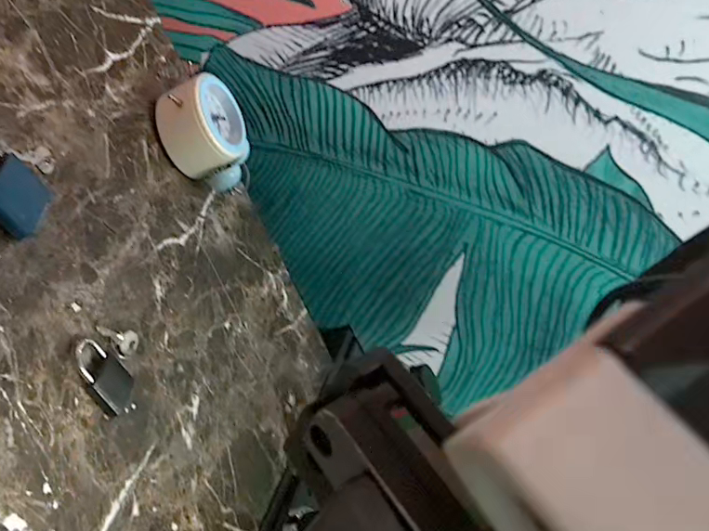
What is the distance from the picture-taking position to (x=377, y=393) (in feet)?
0.556

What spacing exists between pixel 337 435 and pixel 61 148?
36.9cm

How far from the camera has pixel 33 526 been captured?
32.5 cm

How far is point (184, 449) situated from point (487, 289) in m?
0.415

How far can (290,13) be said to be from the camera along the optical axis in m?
0.691

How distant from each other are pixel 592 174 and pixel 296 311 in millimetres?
312

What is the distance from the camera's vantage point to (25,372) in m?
0.349

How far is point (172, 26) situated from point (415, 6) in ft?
0.910

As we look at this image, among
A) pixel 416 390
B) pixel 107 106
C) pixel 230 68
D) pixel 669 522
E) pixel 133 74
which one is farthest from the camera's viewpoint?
pixel 230 68

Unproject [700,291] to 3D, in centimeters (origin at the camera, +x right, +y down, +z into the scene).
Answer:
(4.1, 0.3, 9.6)

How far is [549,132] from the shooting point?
694mm

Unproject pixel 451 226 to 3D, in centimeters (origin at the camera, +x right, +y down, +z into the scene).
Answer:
(9.5, -4.3, 74.7)

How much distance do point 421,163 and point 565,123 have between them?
0.135m

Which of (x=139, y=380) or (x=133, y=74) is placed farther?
(x=133, y=74)

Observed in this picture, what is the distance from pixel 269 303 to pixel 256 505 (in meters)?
0.196

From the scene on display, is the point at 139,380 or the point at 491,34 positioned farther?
the point at 491,34

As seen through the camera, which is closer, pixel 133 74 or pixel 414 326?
pixel 133 74

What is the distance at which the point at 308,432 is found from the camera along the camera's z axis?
0.171 metres

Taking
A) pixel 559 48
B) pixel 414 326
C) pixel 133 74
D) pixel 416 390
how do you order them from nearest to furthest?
pixel 416 390 < pixel 133 74 < pixel 559 48 < pixel 414 326

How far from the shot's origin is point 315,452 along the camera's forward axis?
0.171m

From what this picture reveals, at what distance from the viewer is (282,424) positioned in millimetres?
605

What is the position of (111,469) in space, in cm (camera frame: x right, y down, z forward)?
(-15.8, 12.7, 39.2)

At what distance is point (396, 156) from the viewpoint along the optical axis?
2.391ft
